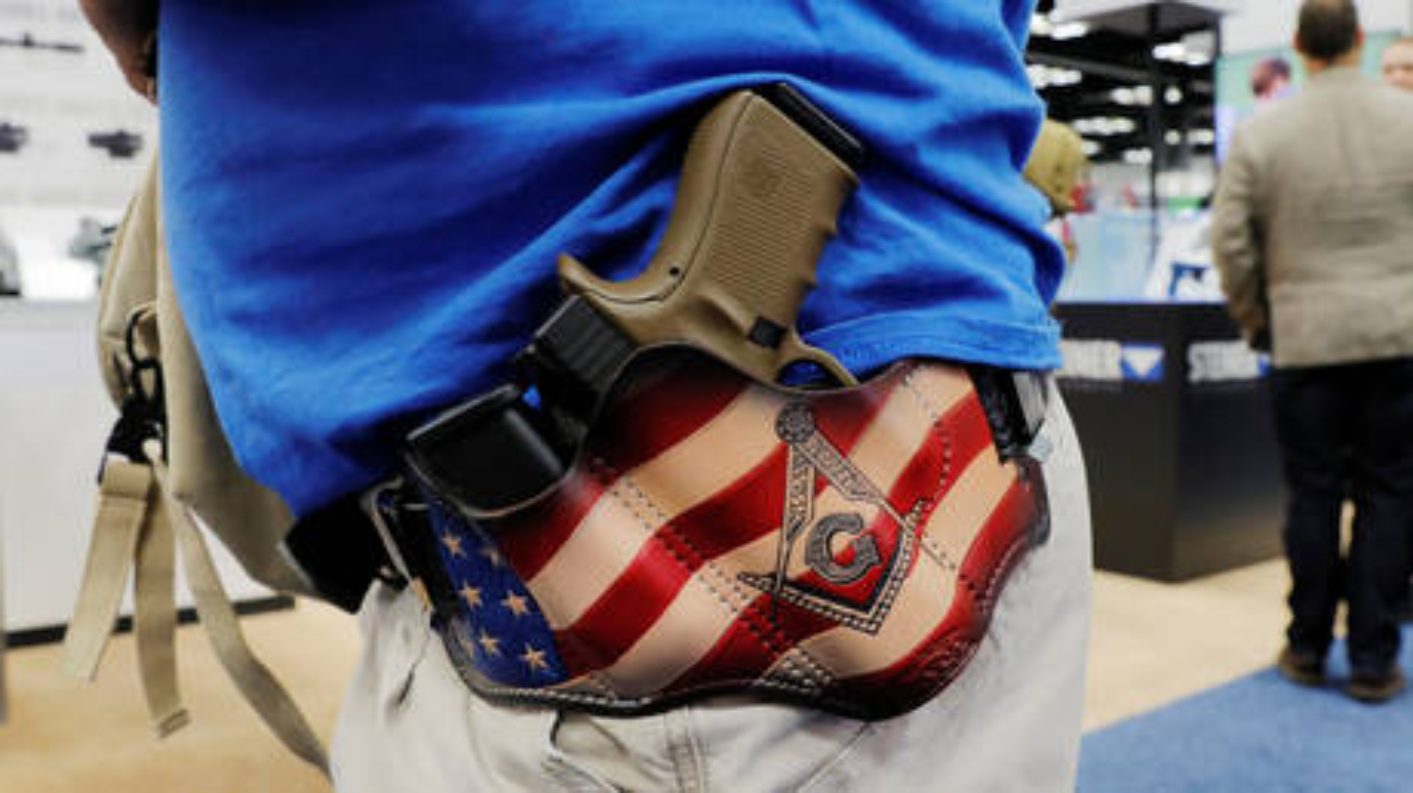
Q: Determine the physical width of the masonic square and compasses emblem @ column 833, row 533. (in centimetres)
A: 6.8 cm
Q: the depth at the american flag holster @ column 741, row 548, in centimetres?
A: 58.6 cm
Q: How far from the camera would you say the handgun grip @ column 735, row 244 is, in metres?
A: 0.588 m
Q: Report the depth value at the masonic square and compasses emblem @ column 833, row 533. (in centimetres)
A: 59.6 cm
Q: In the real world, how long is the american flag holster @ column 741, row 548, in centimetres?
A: 21.5 cm
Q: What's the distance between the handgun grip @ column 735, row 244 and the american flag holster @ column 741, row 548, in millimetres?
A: 104 mm
